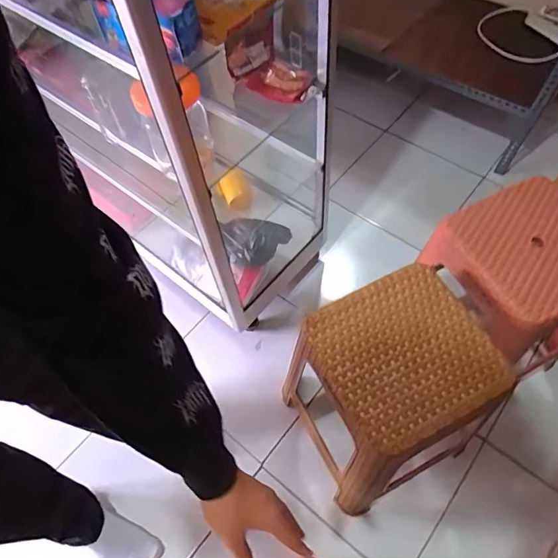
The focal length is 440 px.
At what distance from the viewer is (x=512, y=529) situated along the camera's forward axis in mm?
1023

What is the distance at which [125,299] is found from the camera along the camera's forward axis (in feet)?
1.220

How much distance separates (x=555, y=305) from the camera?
79.1cm

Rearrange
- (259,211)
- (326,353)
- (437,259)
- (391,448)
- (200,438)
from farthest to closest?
(259,211), (437,259), (326,353), (391,448), (200,438)

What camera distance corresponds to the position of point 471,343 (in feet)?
2.513

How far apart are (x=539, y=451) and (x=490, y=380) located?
515mm

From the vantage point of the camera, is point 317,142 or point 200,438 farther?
point 317,142

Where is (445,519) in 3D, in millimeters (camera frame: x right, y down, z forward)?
(397, 572, 1055)

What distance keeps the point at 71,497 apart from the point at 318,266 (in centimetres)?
88.4

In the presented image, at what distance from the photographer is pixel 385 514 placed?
1064mm

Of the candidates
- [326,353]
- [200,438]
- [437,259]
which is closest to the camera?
[200,438]

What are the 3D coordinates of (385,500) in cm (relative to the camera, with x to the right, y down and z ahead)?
(25.9, 53.7, 107.9)

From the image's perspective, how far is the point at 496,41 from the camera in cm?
161.8

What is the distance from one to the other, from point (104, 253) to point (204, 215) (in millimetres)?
449

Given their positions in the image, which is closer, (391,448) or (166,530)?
(391,448)

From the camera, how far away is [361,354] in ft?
2.527

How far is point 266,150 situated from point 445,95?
2.508 feet

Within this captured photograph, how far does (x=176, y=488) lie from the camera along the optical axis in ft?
3.657

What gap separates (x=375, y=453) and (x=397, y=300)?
0.272 m

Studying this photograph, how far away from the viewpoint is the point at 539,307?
80.0cm

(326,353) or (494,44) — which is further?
(494,44)

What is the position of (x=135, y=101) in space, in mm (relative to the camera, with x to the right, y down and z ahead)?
(-212, -264, 661)

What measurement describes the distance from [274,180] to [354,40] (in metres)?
0.622
